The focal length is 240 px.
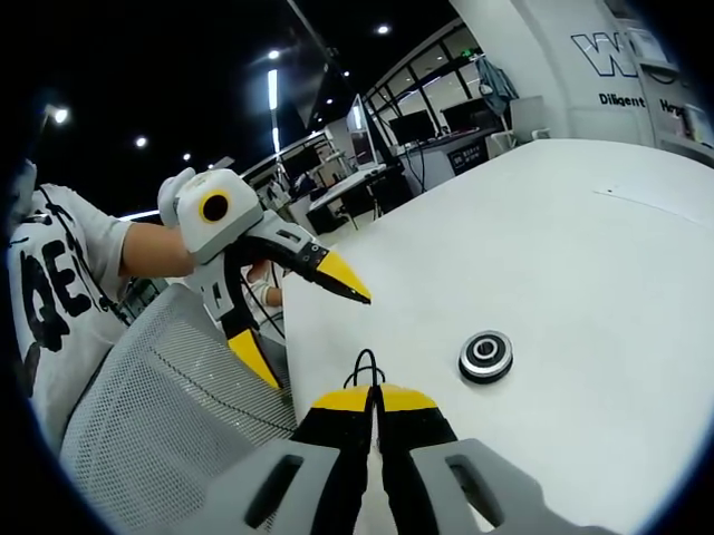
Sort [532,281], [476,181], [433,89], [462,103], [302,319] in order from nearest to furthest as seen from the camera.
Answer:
[532,281] → [302,319] → [476,181] → [462,103] → [433,89]

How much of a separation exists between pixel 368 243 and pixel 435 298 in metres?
0.264

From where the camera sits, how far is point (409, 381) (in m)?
0.184

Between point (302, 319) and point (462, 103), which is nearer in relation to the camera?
point (302, 319)

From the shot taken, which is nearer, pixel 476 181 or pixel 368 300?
pixel 368 300

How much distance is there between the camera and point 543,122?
1.307 meters

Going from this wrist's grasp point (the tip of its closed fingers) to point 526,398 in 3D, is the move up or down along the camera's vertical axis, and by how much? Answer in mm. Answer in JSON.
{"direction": "down", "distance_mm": 25}

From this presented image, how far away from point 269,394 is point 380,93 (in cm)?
563.4

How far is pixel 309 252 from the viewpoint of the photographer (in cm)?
18.4

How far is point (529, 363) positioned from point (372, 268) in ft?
0.955

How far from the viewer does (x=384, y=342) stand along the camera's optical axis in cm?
23.8

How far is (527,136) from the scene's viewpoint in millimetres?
1527

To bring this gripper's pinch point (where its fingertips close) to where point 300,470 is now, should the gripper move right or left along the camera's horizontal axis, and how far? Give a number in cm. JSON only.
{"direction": "left", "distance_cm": 2.1}

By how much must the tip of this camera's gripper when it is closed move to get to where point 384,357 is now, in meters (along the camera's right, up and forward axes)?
(0.011, -0.019, 0.096)

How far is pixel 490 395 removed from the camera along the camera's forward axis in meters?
0.139

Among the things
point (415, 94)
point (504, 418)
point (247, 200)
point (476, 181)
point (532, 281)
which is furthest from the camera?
point (415, 94)

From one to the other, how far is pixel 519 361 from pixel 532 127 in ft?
7.613

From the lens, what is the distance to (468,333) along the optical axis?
197 millimetres

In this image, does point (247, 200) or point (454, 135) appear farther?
point (454, 135)

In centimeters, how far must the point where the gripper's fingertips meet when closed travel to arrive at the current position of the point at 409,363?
8.5

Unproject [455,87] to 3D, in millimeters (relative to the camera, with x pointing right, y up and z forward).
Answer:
(1366, 2938, 2660)

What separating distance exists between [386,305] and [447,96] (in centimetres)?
415.3

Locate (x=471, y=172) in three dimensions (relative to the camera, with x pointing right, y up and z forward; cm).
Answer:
(32.2, 32.1, 64.4)

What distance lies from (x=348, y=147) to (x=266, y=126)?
1914 millimetres

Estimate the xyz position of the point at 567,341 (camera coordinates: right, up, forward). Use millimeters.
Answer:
(158, -54, 133)

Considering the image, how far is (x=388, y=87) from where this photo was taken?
3801 millimetres

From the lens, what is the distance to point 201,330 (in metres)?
0.230
